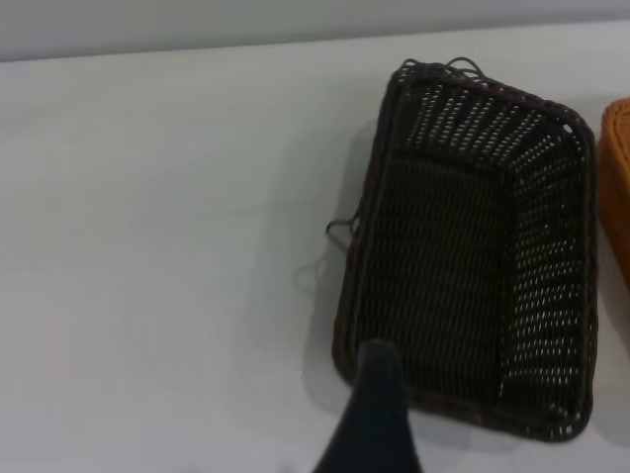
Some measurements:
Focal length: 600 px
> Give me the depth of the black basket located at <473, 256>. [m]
0.538 meters
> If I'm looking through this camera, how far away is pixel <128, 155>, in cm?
57.4 centimeters
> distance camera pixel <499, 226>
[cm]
55.7 centimeters
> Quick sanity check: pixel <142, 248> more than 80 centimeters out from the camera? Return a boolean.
false
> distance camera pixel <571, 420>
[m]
0.403 meters
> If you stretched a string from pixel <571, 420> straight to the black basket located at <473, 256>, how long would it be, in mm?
173 millimeters
